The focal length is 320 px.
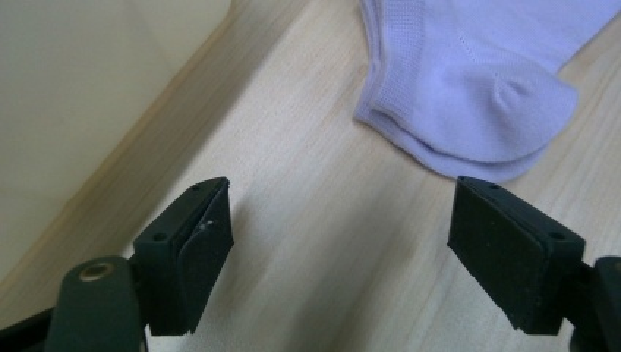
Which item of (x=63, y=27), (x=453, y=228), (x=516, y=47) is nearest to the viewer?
(x=63, y=27)

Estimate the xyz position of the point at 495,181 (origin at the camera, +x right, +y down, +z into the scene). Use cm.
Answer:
(7.3, 0.2, 12.5)

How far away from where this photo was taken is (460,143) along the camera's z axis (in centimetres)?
12.1

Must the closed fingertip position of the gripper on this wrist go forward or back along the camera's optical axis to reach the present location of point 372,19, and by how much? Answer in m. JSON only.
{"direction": "forward", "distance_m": 0.020}

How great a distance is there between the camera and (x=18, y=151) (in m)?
0.077

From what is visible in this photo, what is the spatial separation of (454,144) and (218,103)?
3.66 inches

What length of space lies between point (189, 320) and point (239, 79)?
93 millimetres

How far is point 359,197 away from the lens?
120mm

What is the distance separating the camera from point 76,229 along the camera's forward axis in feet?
0.363

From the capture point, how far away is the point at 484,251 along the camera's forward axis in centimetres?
8.1

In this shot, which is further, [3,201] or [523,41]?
[523,41]

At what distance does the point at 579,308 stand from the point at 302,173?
3.38 inches

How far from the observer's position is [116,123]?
10.6cm

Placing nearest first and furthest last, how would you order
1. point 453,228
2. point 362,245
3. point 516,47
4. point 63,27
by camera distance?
1. point 63,27
2. point 453,228
3. point 362,245
4. point 516,47

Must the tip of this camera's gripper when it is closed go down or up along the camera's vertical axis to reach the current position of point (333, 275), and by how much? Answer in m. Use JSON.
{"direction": "down", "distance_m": 0.028}

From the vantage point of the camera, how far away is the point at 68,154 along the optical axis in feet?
0.307

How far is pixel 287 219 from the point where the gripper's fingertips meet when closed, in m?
0.020

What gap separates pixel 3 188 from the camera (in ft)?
0.261

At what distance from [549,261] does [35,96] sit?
118 mm

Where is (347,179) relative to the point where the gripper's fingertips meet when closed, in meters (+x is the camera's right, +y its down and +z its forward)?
(0.005, -0.006, 0.008)

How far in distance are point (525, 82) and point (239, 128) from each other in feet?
0.352

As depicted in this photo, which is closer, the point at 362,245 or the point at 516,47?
the point at 362,245

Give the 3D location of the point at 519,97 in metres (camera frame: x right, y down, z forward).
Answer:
(0.076, -0.029, 0.115)

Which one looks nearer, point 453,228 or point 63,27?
point 63,27

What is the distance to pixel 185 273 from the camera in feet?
0.218

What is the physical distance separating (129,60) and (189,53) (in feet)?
0.101

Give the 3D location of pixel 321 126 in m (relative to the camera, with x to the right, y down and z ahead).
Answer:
(0.004, -0.020, 0.126)
